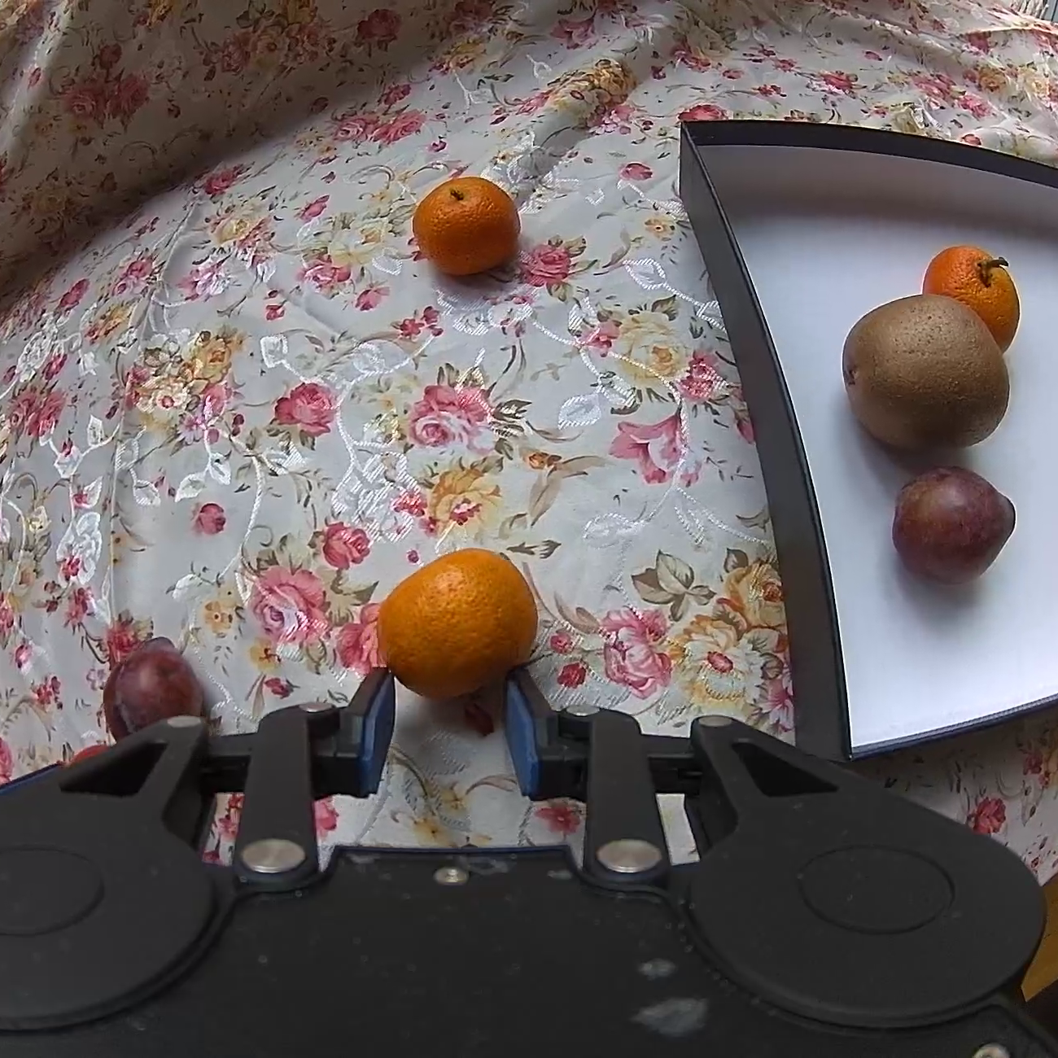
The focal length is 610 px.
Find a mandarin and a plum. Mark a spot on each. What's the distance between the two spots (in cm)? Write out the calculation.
Mandarin: at (459, 622), depth ~ 12.8 cm
Plum: at (151, 684), depth ~ 17.2 cm
Difference across the image ~ 10.2 cm
Depth difference = 17.2 - 12.8 = 4.4 cm
Straight-line distance = sqrt(difference across the image**2 + depth difference**2) = sqrt(10.2**2 + 4.4**2) = 11.1 cm
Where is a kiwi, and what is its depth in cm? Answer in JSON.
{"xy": [924, 369], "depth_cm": 13.0}
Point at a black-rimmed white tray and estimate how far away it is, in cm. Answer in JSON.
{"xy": [815, 225], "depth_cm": 19.2}
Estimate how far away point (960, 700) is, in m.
0.134
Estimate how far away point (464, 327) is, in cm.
21.4
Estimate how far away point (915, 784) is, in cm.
13.2
